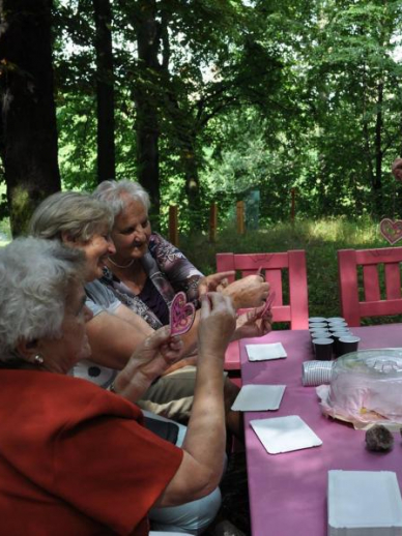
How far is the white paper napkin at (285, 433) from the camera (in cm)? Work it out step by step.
Edge pixels: (249, 422), (322, 443)
Real size ≈ 24.4 cm
Size in pixels = √((322 - 249)² + (443 - 422)²) = 76 px
Focal length ≈ 540 px
Depth = focal length × real size / size in pixels = 540 × 24.4 / 76 = 173.4 cm
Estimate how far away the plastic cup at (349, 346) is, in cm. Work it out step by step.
Edge pixels: (336, 345), (359, 345)
Real size ≈ 9.9 cm
Size in pixels = 359 - 336 = 23 px
Depth = focal length × real size / size in pixels = 540 × 9.9 / 23 = 232.4 cm
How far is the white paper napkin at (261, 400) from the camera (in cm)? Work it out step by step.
Edge pixels: (231, 409), (285, 386)
Real size ≈ 22.4 cm
Size in pixels = √((285 - 231)² + (409 - 386)²) = 59 px
Depth = focal length × real size / size in pixels = 540 × 22.4 / 59 = 205.0 cm
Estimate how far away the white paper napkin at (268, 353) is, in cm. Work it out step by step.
Edge pixels: (246, 352), (285, 350)
Real size ≈ 19.0 cm
Size in pixels = √((285 - 246)² + (352 - 350)²) = 39 px
Depth = focal length × real size / size in pixels = 540 × 19.0 / 39 = 263.1 cm
